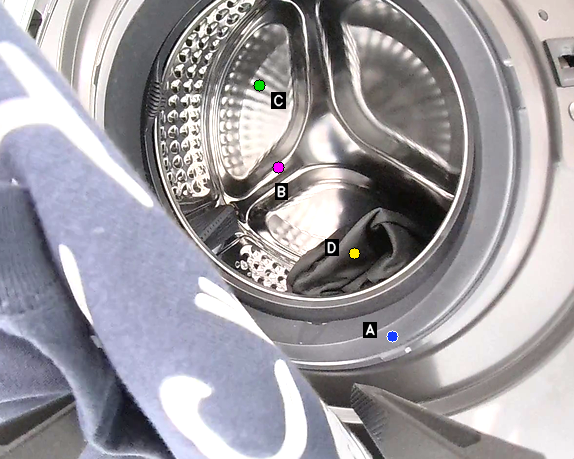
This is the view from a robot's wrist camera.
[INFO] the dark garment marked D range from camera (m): 0.242
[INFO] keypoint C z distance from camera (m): 0.421
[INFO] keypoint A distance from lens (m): 0.158
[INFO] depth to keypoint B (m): 0.457
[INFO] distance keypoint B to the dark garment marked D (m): 0.265
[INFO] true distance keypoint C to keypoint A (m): 0.433
